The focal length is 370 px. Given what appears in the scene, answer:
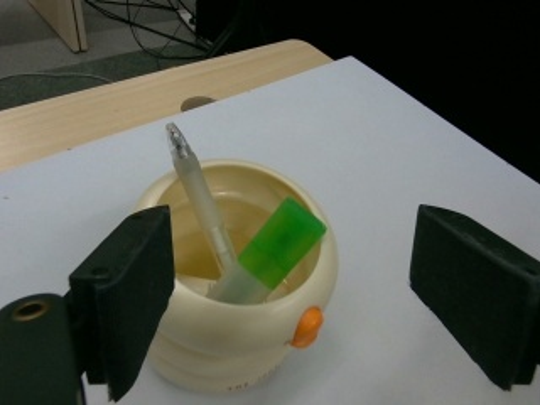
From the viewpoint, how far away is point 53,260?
0.238m

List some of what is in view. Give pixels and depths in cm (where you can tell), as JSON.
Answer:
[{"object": "green-capped marker", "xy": [277, 248], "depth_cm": 17.1}, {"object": "clear pen", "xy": [196, 194]}]

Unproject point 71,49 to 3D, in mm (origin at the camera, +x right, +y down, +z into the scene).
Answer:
(-824, -635, 1497)

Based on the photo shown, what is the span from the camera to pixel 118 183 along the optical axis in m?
0.291

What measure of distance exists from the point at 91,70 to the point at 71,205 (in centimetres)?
141.0

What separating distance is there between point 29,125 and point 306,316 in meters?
0.323

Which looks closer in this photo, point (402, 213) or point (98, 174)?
point (98, 174)

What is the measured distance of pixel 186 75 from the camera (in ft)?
1.446

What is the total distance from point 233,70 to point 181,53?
1.328 m

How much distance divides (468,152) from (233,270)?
0.364m

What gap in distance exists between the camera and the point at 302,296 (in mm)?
153

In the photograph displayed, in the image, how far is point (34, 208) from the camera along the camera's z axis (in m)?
0.259

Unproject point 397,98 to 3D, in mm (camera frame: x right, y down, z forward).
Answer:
(162, -132, 469)

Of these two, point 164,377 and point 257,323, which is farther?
point 164,377

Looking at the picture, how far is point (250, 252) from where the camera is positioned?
17.6 centimetres

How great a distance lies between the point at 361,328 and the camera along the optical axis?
259 mm

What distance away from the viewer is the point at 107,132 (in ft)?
1.156

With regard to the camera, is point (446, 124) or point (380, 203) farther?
point (446, 124)
